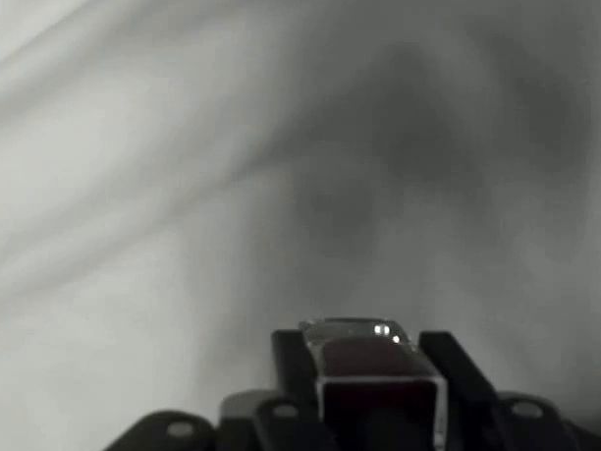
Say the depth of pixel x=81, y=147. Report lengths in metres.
It's 0.255 m away.

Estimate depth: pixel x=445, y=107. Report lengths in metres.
0.251 m.

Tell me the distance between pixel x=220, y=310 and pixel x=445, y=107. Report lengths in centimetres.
Around 10.8 cm.

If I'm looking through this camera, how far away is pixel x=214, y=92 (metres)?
0.250 m.

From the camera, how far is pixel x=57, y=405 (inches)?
Approximately 11.0 in.

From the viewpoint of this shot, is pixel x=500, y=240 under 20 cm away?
No.

